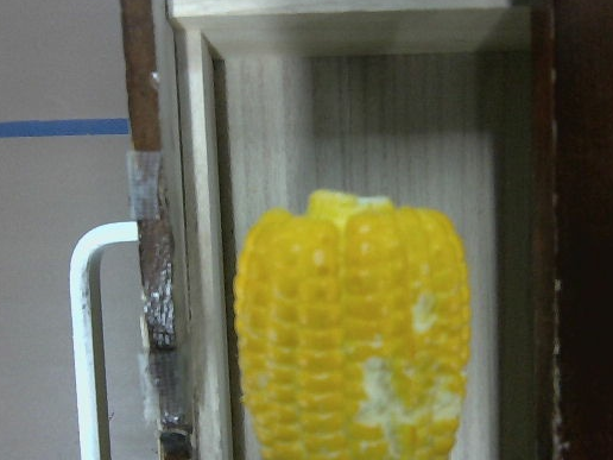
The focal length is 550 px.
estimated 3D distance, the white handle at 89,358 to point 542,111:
17.4 cm
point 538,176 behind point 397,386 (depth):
5.9 cm
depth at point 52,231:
34.8 cm
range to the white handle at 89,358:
20.2 cm
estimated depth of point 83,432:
20.3 cm
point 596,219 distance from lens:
15.7 cm
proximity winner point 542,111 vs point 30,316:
point 542,111
